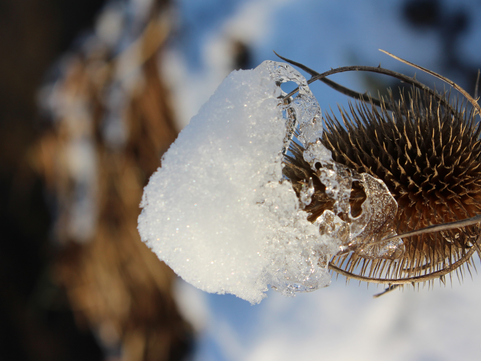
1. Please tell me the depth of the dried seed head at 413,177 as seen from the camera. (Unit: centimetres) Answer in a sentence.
From the viewpoint of this photo, the dried seed head at 413,177 is 9.5 centimetres away.
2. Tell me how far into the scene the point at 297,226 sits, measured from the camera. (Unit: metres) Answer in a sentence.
The point at 297,226 is at a depth of 0.091 metres.
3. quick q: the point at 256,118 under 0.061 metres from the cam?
no
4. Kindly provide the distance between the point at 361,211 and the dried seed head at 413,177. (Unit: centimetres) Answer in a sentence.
The Euclidean distance from the point at 361,211 to the dried seed head at 413,177 measures 1.3 centimetres.
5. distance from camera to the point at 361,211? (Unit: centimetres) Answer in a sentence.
Along the camera's viewing axis, the point at 361,211 is 9.4 centimetres out.
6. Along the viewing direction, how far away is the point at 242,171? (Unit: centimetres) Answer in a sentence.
Looking through the camera, the point at 242,171 is about 9.0 centimetres away.
